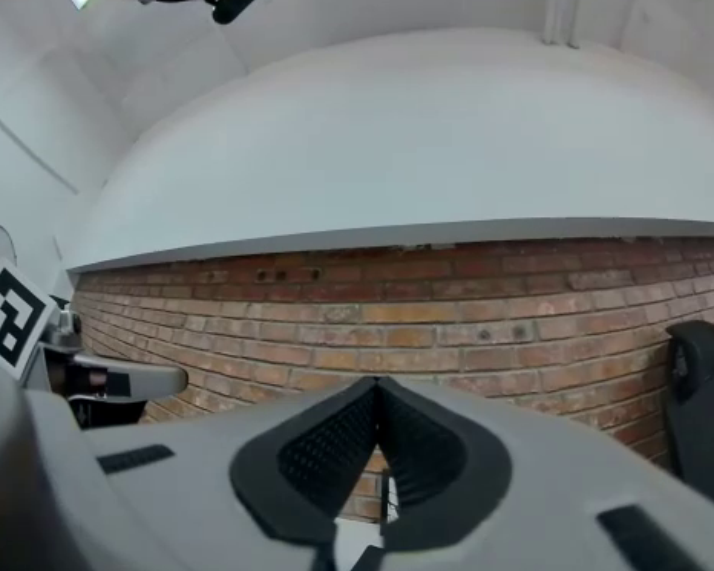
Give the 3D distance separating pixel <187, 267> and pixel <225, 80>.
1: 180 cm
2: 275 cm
1

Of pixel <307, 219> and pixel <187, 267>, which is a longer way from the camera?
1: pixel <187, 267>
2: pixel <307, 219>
1

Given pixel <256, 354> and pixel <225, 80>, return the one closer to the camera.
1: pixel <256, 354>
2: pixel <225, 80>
1

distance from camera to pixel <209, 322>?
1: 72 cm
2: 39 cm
1

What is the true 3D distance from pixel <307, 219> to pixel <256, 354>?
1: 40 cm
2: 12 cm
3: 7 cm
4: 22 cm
1

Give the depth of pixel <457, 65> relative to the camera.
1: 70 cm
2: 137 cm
1

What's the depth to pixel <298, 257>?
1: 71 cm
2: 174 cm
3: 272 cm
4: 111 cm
1

